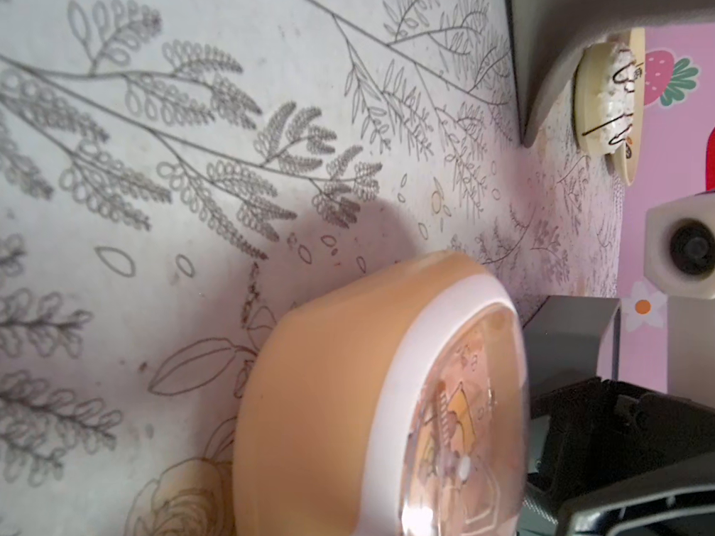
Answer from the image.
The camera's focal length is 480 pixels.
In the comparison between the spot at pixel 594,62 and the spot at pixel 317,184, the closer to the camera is the spot at pixel 317,184.
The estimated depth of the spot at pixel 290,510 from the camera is 8.0 centimetres.
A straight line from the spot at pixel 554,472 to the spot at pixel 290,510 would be 14.0 centimetres long.
